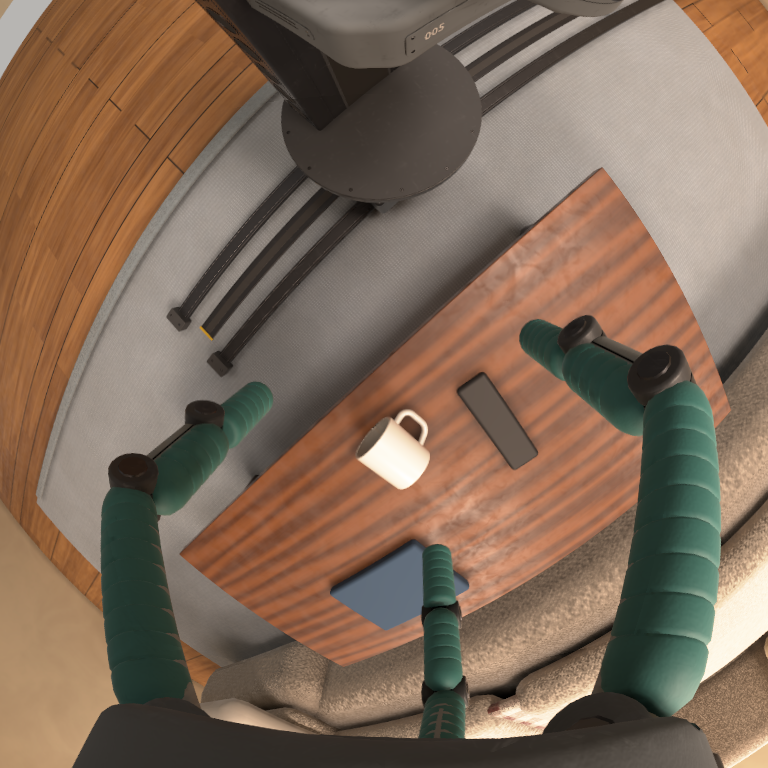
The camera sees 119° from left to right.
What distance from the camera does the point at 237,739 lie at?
0.057ft

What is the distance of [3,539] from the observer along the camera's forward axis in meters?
1.427

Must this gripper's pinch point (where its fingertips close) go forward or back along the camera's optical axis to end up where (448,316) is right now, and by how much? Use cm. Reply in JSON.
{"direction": "forward", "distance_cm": 42.2}

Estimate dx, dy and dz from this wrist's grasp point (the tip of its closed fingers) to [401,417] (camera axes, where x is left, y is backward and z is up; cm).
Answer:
(-1.8, -46.1, -3.1)

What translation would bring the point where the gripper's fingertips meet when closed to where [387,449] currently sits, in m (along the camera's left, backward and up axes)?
(0.006, -0.409, -0.077)

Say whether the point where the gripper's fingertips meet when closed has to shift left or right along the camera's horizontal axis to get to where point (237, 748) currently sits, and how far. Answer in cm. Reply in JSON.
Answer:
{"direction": "left", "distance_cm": 2.3}

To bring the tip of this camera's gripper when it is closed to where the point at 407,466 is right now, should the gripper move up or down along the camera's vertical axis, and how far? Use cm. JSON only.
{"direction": "down", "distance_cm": 10.6}

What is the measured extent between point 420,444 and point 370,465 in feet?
0.307

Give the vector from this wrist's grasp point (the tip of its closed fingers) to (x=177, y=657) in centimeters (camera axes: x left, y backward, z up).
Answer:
(4.9, 11.8, -2.4)

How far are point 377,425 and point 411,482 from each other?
121 mm

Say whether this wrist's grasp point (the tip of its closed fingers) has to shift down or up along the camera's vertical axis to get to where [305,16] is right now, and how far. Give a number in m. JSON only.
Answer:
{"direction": "up", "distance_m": 0.337}

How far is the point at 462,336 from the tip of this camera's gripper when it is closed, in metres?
0.458

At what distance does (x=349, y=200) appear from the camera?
2.954ft

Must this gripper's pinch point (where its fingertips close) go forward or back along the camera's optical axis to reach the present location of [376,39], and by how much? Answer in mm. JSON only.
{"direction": "forward", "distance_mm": 48}

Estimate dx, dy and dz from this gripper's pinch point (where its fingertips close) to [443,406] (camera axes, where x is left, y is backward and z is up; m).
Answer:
(-0.092, -0.470, -0.013)

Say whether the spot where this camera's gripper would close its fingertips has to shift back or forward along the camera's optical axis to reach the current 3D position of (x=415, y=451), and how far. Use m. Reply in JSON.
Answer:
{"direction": "forward", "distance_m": 0.429}

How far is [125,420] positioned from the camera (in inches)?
46.21

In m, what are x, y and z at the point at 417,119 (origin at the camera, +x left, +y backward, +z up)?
(-0.069, -0.628, 0.549)

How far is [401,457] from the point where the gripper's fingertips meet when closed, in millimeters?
425

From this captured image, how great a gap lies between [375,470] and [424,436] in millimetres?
106
